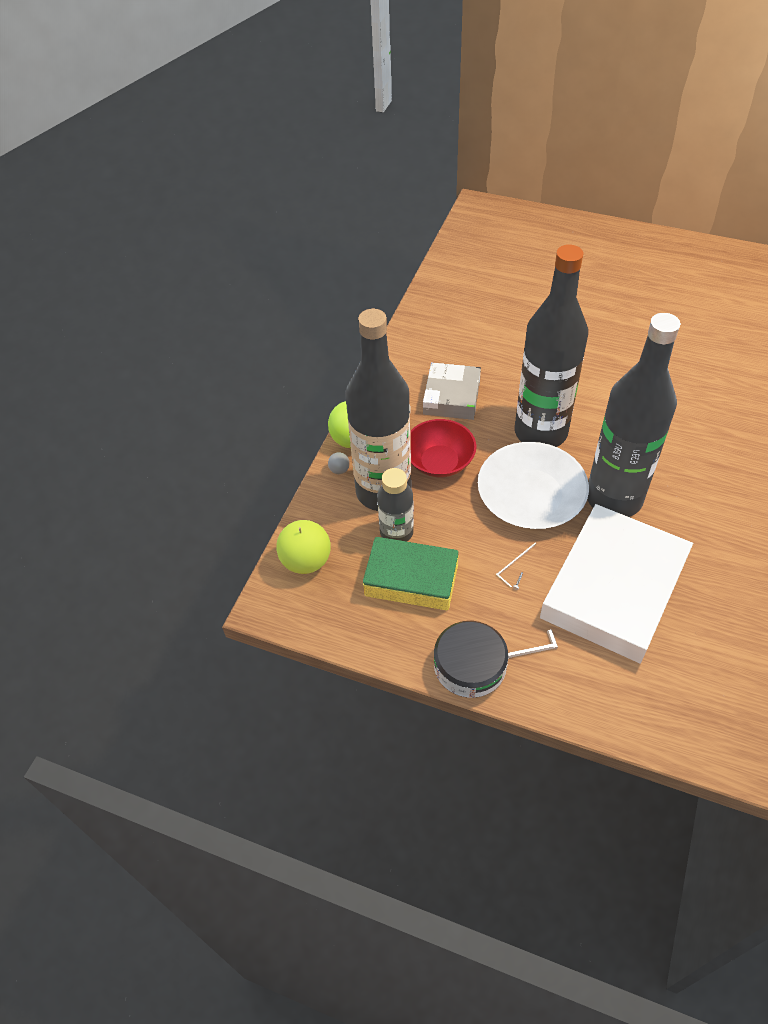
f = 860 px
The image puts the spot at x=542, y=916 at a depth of 171.6 centimeters.
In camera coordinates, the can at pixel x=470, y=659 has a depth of 98.0 centimeters.
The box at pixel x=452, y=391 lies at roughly 123.8 centimeters from the camera.
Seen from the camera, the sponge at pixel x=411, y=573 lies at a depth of 105.2 centimeters.
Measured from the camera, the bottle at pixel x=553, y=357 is 106.3 centimeters away.
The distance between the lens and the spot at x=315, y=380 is 262.0 centimeters.
